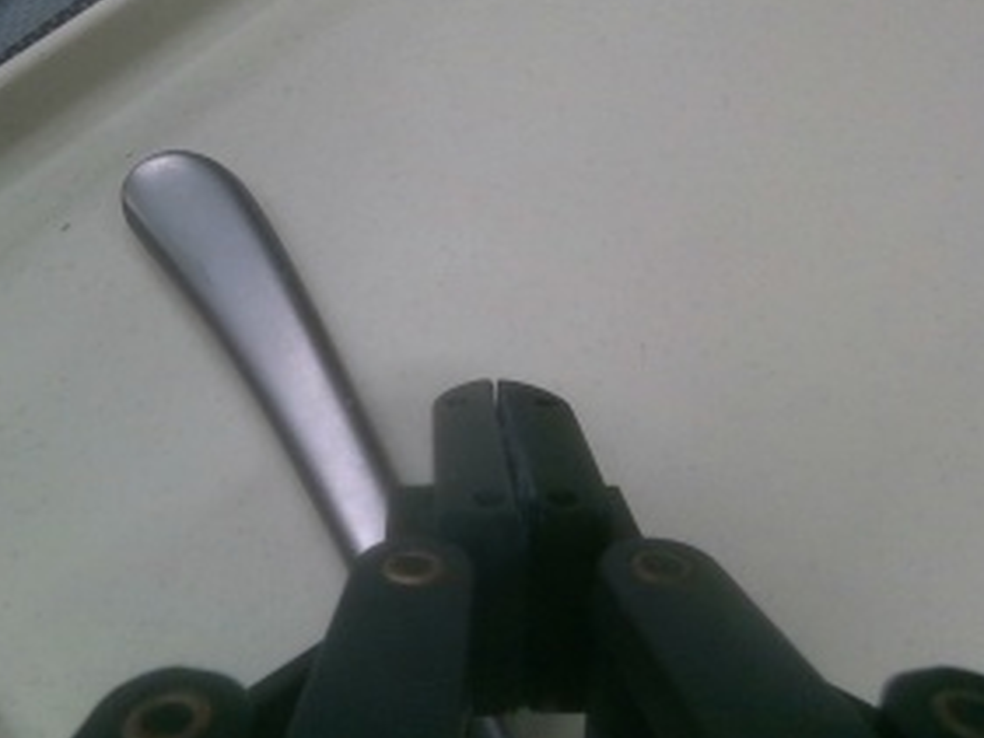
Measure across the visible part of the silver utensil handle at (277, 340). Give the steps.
True span: about 1.4 cm
Opposite edges: (239, 366), (315, 316)
Span in pixels = sqrt((315 - 239)^2 + (366 - 316)^2) = 91 px
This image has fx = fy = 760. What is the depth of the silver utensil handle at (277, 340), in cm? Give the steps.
Depth = focal length * true span / span in pixels = 760 * 1.4 / 91 = 11.7 cm
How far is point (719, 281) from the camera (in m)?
0.128
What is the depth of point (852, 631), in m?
0.113
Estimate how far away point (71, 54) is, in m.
0.121
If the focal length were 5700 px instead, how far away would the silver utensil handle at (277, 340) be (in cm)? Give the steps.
Depth = focal length * true span / span in pixels = 5700 * 1.4 / 91 = 87.7 cm
